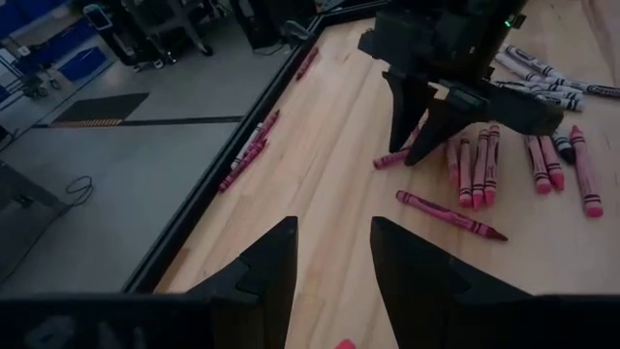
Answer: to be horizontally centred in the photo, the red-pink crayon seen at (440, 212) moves left.
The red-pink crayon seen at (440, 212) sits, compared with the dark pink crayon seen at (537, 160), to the left in the photo.
